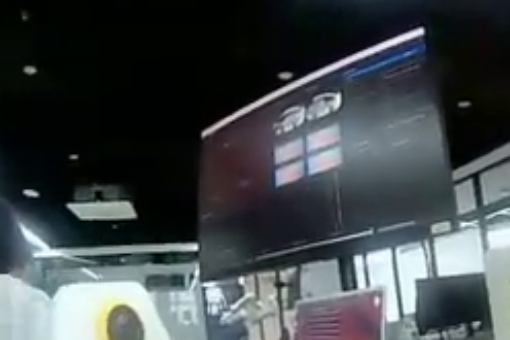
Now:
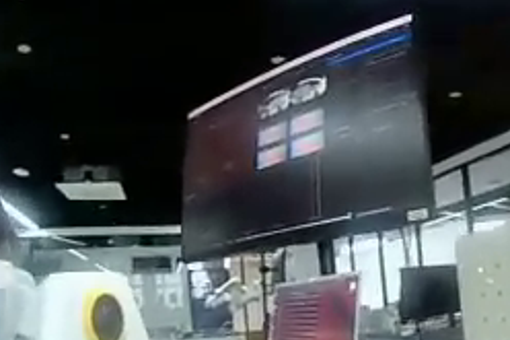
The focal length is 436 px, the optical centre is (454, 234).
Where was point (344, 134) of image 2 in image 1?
[362, 149]
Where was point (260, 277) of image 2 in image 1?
[275, 292]
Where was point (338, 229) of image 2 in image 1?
[359, 244]
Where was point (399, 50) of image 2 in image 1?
[414, 63]
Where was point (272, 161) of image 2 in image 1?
[290, 178]
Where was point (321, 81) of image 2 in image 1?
[336, 96]
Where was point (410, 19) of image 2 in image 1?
[423, 31]
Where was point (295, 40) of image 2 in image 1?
[300, 54]
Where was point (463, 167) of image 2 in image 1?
[475, 176]
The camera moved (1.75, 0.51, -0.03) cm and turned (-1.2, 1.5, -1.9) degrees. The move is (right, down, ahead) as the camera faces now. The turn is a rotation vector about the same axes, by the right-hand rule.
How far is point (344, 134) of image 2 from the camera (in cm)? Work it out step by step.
Match in image 1: (362, 149)
Lens distortion: small
Corrected for the turn = (362, 149) rotated by (1.2, -1.5, 1.9) degrees = (353, 136)
Shift in x = 353 - 344 = 9 px, too small to triangulate
Depth by eye ~ 68.9 cm
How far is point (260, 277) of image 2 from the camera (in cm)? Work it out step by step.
Match in image 1: (275, 292)
Lens distortion: too large to triangulate
Depth by eye ~ 436.0 cm
